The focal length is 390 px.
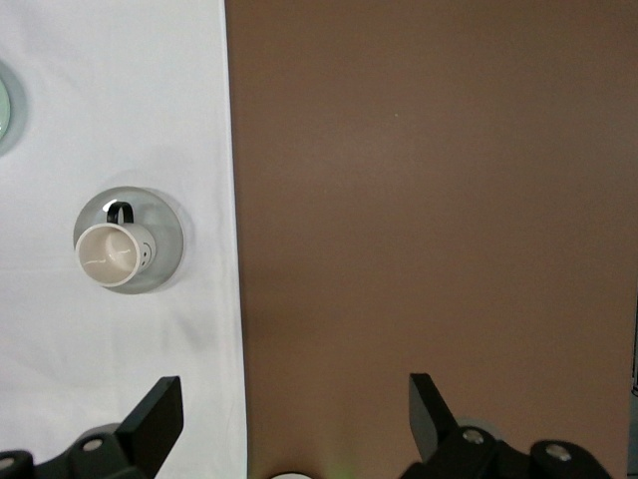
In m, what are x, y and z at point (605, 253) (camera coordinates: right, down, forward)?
(0.522, 0.024, 0.703)

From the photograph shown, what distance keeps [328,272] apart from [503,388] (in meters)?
0.40

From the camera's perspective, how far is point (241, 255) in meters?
0.68

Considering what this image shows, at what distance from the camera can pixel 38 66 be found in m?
0.63

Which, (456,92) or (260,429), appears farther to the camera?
(260,429)

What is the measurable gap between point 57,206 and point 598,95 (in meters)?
0.96

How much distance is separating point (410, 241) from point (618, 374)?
1.581 feet

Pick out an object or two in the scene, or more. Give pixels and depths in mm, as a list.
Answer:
- gray plate (166,240): 662 mm
- white mug (111,254): 661 mm

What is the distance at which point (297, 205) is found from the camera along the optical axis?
2.198ft

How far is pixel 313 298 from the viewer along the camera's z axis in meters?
0.69

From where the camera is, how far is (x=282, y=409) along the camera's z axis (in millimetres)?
709

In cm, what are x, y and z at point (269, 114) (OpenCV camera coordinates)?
(-8.8, -21.4, 65.2)

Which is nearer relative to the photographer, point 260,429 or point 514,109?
point 514,109

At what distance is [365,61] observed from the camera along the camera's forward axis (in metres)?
0.65

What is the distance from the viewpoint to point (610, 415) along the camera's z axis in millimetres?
736

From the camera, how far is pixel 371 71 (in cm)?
65.1

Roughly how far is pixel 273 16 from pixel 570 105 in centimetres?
53.5
